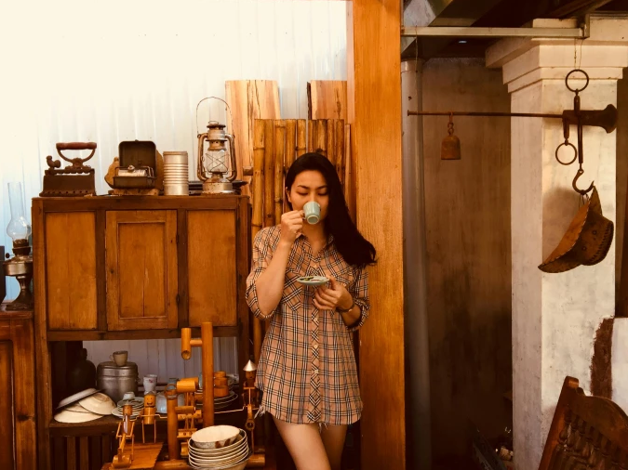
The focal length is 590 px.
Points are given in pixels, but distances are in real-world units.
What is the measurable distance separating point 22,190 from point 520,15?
3.55 metres

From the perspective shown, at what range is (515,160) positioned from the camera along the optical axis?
3764 mm

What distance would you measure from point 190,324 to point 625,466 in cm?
225

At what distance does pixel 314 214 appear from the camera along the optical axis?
248 centimetres

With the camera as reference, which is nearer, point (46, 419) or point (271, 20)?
point (46, 419)

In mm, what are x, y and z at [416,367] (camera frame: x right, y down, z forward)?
(748, 969, 4331)

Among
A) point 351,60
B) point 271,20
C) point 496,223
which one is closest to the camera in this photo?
point 351,60

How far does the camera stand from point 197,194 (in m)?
3.40

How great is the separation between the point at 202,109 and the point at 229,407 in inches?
83.0

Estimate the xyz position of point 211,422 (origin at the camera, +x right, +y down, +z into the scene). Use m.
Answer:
(-0.49, 0.89, 2.82)

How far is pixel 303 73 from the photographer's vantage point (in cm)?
435

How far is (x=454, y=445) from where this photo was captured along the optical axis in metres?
5.05

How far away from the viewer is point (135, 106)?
13.9 feet

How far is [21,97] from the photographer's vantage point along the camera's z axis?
4162 millimetres

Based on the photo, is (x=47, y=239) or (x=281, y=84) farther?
(x=281, y=84)

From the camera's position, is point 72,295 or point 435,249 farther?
point 435,249

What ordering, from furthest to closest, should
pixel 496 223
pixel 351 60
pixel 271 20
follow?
pixel 496 223 > pixel 271 20 > pixel 351 60

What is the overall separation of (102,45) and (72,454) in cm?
276

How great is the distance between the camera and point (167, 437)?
2874 millimetres

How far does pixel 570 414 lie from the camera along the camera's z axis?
2177 mm

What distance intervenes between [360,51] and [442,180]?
2.14 m

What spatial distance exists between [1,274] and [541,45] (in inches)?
137

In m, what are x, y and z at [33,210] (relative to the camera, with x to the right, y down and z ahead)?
(-1.55, -0.14, 3.26)
